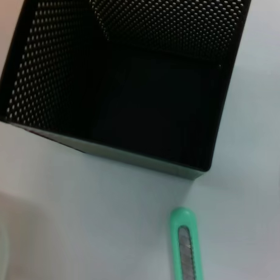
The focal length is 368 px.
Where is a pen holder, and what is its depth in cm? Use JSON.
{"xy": [120, 82], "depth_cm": 23.2}
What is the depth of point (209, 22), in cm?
17.6
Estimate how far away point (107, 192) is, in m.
0.225
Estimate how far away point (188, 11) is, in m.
0.172
